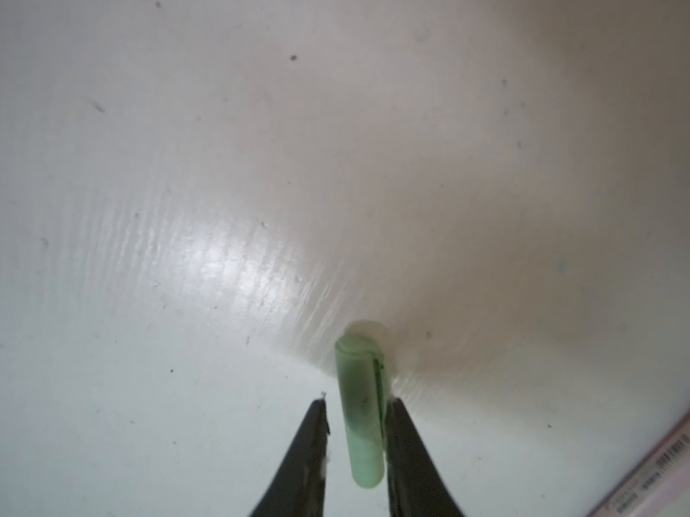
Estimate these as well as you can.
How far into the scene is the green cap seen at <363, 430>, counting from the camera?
108mm.
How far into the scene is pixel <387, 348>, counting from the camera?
106mm.
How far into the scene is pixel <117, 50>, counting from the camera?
78mm.
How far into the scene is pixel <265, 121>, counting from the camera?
81mm.
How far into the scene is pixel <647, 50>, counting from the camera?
72mm.
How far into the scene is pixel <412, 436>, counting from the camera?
75mm.
